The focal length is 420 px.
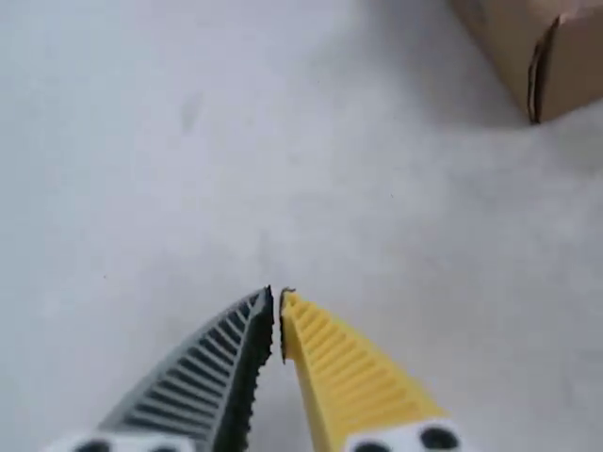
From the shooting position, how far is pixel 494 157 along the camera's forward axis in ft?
0.58

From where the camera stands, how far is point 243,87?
253 mm

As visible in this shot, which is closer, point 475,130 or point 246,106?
point 475,130

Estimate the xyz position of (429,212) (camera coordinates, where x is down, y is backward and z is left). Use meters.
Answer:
(-0.006, -0.179, -0.053)

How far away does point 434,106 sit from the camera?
0.646 feet

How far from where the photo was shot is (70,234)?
0.26 meters

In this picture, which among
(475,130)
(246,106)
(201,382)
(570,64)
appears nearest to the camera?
(201,382)

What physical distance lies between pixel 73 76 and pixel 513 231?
335 mm

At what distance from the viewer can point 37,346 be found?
0.24 m

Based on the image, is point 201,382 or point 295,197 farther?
point 295,197

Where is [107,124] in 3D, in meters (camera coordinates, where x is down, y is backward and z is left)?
(-0.070, -0.293, 0.134)

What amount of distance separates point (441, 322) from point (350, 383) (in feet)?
0.26

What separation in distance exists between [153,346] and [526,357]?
161 mm

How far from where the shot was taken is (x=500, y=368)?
148 millimetres

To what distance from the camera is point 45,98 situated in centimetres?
34.1

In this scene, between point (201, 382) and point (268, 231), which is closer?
point (201, 382)

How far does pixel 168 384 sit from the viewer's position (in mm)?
91

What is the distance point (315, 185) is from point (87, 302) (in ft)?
0.47

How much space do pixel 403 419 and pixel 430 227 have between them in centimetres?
10.5

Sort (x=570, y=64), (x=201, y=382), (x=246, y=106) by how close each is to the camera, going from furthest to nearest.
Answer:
1. (x=246, y=106)
2. (x=570, y=64)
3. (x=201, y=382)

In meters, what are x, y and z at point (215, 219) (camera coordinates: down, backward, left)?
(-0.004, -0.222, 0.046)

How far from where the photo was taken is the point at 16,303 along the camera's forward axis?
259 mm

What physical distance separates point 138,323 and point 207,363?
0.14 m
